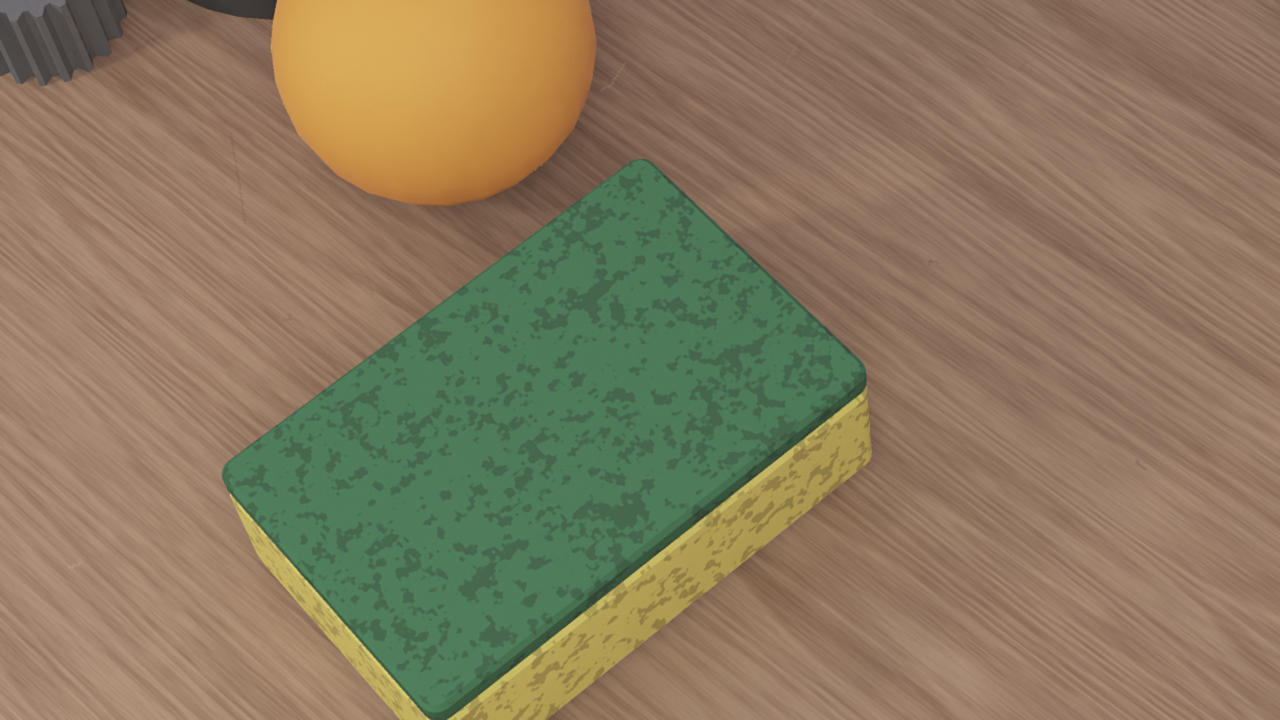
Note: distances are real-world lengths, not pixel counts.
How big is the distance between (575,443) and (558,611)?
35 millimetres

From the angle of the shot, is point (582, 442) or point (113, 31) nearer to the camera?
point (582, 442)

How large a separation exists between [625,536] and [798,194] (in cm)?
10.8

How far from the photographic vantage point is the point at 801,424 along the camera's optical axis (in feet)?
1.873

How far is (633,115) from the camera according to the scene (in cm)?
65.3

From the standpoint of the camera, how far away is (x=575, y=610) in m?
0.558

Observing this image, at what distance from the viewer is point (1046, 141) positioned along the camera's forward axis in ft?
2.097

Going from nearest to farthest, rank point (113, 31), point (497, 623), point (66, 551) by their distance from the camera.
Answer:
point (497, 623), point (66, 551), point (113, 31)

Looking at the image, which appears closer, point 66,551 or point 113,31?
point 66,551

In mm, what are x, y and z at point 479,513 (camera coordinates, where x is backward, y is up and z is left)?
(-568, -29, 30)

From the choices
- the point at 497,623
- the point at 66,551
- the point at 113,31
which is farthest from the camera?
the point at 113,31

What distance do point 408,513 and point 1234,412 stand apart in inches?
6.52

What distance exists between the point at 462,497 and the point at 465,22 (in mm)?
96

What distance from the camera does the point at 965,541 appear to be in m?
0.594

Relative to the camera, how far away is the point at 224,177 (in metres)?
0.656

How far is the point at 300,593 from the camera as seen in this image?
0.588 m

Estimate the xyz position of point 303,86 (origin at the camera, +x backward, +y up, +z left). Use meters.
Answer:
(-0.610, 0.055, 0.068)

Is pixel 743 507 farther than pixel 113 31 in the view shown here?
No

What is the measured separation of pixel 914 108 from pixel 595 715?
0.501ft

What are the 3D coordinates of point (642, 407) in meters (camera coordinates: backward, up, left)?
(-0.576, -0.009, 0.000)

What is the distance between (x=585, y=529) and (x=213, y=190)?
140mm

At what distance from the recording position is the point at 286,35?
2.009ft

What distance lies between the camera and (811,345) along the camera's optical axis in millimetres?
579
